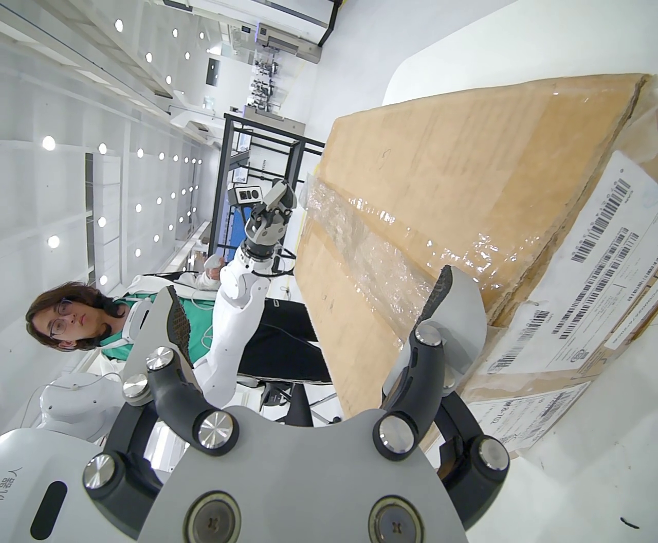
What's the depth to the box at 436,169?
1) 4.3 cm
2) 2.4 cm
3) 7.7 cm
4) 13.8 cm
4
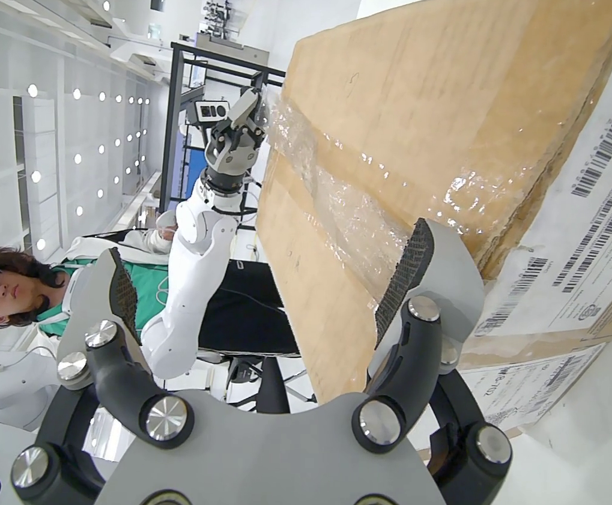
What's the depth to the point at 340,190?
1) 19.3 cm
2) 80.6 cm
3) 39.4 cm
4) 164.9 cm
1
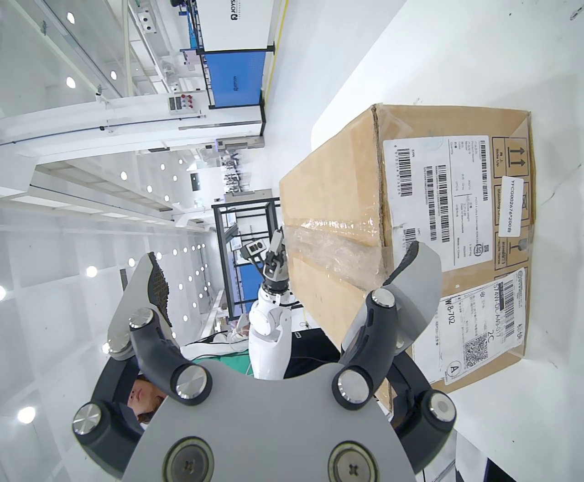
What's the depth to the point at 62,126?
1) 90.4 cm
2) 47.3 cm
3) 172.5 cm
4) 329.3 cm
4
